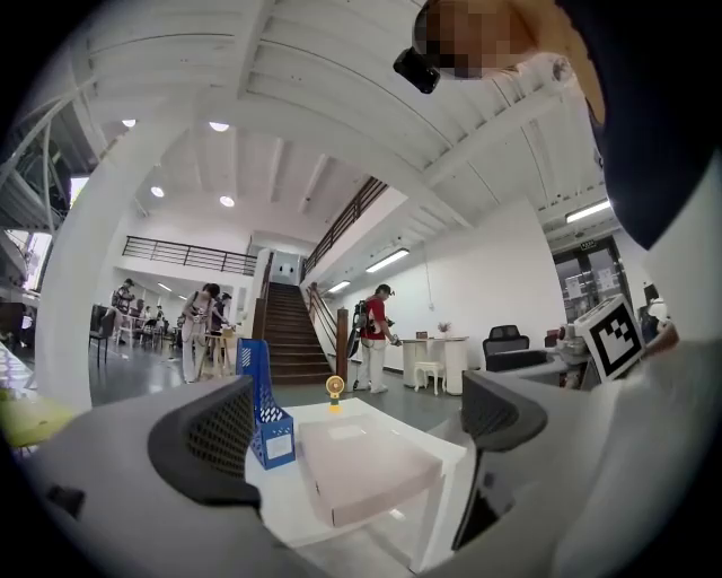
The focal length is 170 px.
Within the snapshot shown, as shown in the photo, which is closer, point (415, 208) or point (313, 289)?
point (415, 208)

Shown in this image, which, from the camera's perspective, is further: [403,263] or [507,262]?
[403,263]

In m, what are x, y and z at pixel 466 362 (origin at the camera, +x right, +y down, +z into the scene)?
(1.364, 0.951, 1.911)

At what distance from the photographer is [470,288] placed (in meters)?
2.323

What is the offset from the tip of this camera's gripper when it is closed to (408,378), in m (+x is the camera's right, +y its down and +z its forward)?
(0.730, 1.334, 2.318)

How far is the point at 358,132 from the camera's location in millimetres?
1298

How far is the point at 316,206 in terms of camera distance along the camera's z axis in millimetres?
6945

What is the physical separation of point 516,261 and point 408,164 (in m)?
1.843

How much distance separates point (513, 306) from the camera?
176.3 centimetres

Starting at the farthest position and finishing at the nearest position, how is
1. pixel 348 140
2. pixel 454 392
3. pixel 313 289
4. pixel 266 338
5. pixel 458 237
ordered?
1. pixel 313 289
2. pixel 266 338
3. pixel 458 237
4. pixel 454 392
5. pixel 348 140

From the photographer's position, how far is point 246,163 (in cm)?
439.7

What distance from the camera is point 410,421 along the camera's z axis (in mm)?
1337

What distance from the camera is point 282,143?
4073 millimetres

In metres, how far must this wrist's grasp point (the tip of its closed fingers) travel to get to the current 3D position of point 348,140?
1.854

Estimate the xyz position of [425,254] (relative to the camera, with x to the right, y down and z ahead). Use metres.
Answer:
(1.247, -0.690, 3.148)

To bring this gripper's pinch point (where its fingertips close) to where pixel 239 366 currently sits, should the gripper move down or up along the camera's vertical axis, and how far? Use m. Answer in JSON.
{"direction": "down", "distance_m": 0.179}

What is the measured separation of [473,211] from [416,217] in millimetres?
914

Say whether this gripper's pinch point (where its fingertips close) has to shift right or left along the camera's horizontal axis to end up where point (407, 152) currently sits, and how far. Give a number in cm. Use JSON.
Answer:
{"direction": "right", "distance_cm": 48.8}

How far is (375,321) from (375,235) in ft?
4.473

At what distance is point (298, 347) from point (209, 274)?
4894 mm

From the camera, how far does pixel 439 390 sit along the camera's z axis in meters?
2.131

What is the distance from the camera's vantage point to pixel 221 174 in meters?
4.499

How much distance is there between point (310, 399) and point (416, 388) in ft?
4.798

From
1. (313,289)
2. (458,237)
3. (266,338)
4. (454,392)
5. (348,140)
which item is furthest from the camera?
(313,289)

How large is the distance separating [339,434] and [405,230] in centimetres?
304.8

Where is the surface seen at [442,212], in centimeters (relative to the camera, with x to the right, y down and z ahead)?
(127.4, -121.4, 238.9)

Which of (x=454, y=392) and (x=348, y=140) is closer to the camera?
(x=348, y=140)
